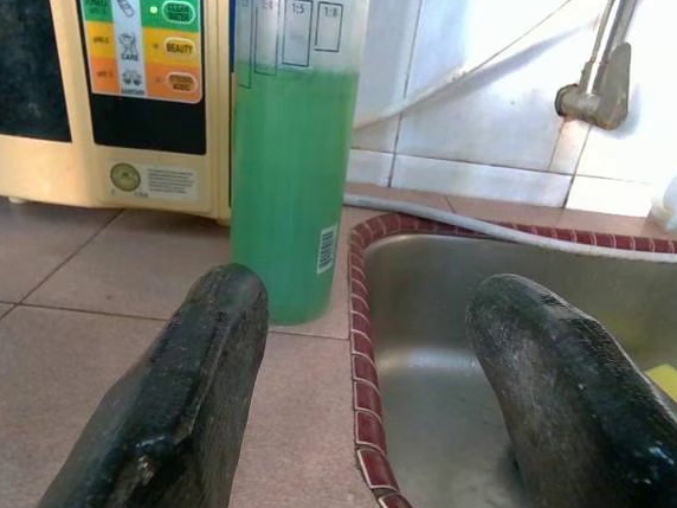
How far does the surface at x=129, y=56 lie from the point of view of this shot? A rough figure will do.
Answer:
Around 0.28 m
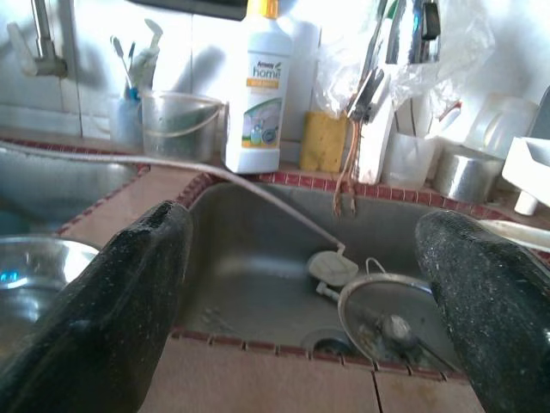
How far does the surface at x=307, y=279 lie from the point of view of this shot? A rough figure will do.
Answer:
Around 0.53 m
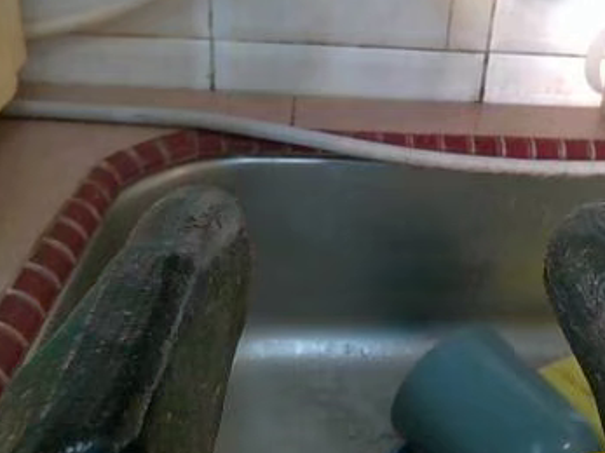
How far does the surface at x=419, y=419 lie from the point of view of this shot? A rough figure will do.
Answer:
Around 0.38 m
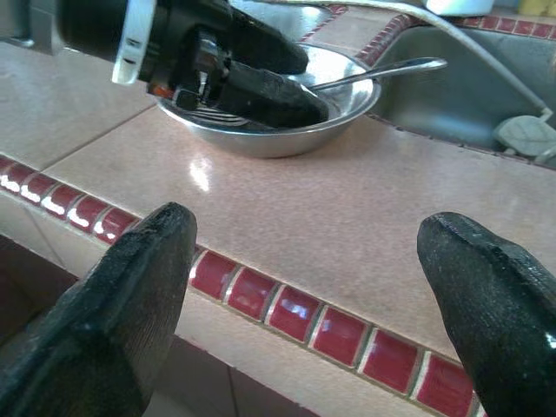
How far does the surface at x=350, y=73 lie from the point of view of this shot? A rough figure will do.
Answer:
Around 0.24 m
